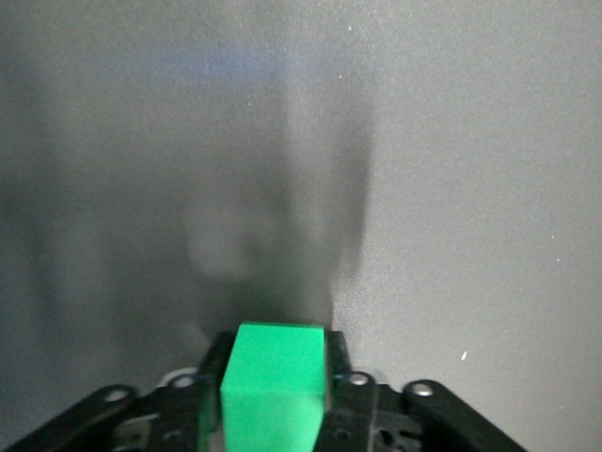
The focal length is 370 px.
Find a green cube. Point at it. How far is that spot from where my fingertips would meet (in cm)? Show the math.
Where the fingertips would meet: pixel (281, 368), depth ≈ 16.4 cm
Green cube: pixel (273, 390), depth ≈ 11.6 cm
Forward = object depth - fingertip depth = 11.6 - 16.4 = -4.8 cm
Right of the fingertips ≈ 0.1 cm
Down from the fingertips ≈ -1.1 cm
Distance = √(forward² + right² + down²) = √((-4.8)² + 0.1² + (-1.1)²) = 4.9 cm
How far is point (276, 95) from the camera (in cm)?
13.2
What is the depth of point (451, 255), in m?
0.160
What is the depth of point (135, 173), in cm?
13.7
